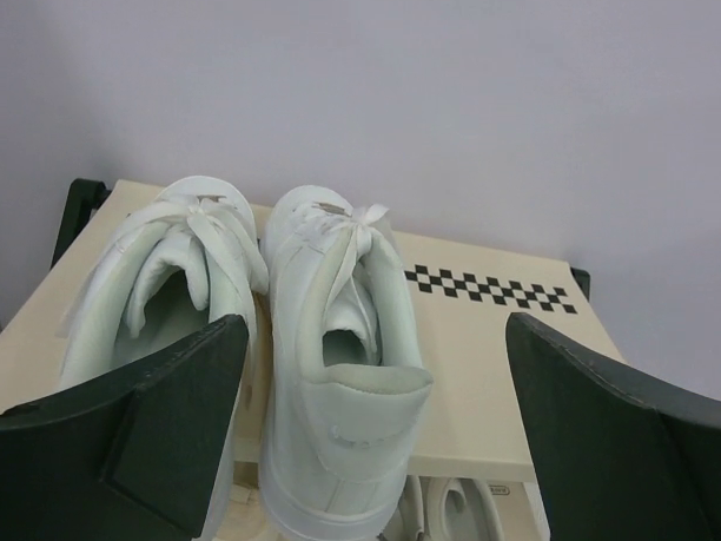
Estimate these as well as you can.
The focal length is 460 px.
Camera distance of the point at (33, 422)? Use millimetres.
65mm, roughly.
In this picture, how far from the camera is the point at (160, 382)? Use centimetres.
I'd say 9.3cm.
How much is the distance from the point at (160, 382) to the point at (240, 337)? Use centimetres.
That's roughly 5.3cm.
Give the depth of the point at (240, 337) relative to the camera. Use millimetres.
146mm, roughly.
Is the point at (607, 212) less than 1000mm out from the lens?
Yes.
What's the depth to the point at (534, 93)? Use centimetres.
Estimated at 39.0cm.
